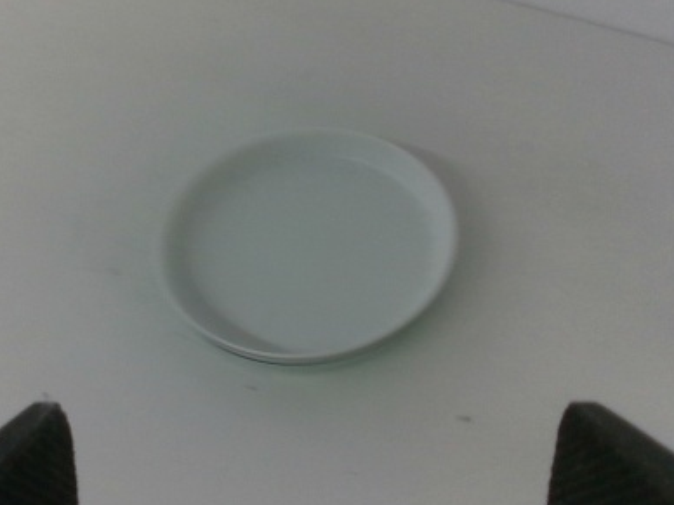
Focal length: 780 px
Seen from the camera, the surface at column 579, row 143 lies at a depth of 555 mm.
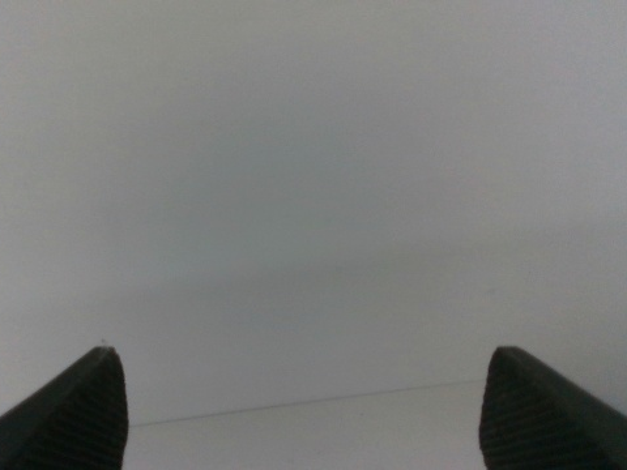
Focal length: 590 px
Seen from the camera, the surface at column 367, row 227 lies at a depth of 619 mm.
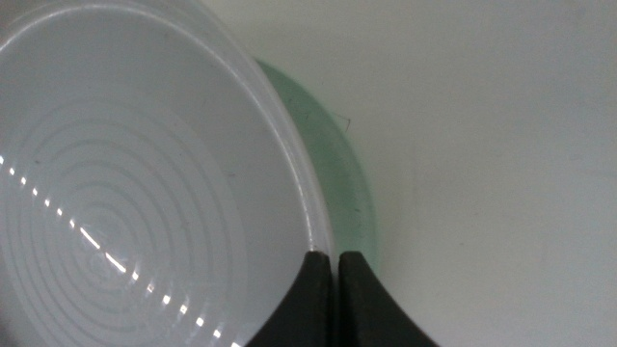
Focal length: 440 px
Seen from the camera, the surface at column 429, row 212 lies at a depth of 200 mm.
